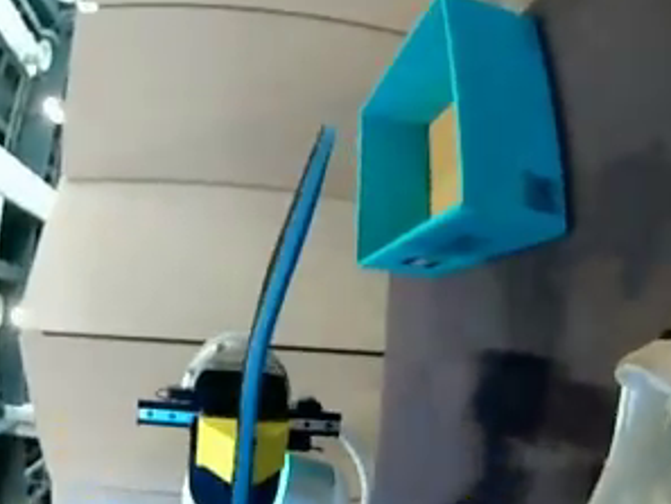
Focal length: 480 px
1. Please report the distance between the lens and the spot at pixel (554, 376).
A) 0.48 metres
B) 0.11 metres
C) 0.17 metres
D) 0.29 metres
A
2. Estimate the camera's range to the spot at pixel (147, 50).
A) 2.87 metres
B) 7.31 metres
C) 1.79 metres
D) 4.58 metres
C
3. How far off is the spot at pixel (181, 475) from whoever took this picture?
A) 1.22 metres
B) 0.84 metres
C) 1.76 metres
C
